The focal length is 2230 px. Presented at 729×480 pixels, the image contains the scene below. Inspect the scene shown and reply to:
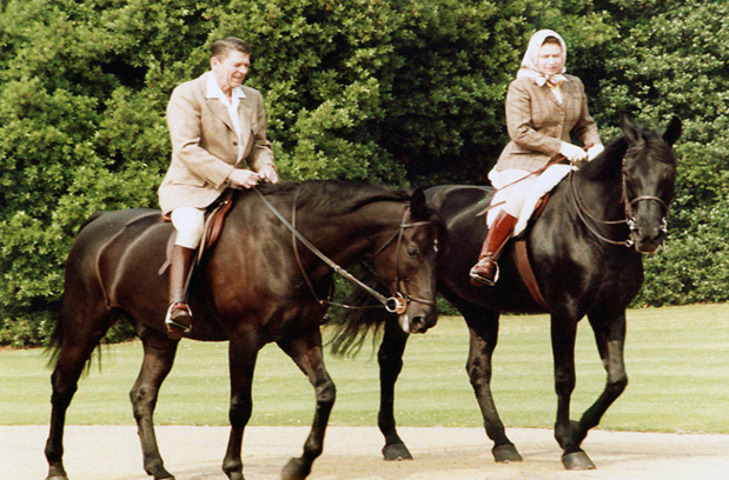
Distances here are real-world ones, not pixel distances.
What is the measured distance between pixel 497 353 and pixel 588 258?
2185 cm

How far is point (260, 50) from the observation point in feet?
142

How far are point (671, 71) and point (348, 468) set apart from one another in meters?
42.2

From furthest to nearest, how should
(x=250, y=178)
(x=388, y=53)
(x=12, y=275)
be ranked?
(x=388, y=53) → (x=12, y=275) → (x=250, y=178)

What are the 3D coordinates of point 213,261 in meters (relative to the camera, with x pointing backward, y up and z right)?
(-14.23, -0.14, -0.96)

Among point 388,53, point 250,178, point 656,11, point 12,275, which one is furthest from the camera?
point 656,11

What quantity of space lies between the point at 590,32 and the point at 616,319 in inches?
1583

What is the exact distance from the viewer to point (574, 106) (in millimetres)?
17324

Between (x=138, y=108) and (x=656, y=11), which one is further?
(x=656, y=11)

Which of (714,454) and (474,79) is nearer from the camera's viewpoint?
(714,454)

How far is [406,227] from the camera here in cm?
1323

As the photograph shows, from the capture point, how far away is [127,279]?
15.3 meters

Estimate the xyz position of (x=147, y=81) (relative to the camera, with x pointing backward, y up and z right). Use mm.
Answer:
(-42607, 3019, -4131)

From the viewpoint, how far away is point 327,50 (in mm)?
44254

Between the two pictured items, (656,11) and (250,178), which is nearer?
(250,178)

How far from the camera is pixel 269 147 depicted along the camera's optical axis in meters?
15.7

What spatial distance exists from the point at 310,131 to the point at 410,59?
845 centimetres

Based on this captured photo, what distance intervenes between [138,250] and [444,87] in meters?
35.5

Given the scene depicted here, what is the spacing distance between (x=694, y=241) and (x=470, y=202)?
37154 mm

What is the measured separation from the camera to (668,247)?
56.0 metres

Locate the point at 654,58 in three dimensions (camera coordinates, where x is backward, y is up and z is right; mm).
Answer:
(-56669, 4616, 7350)

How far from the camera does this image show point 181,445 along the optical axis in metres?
18.9

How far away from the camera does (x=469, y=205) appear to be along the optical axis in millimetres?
18904
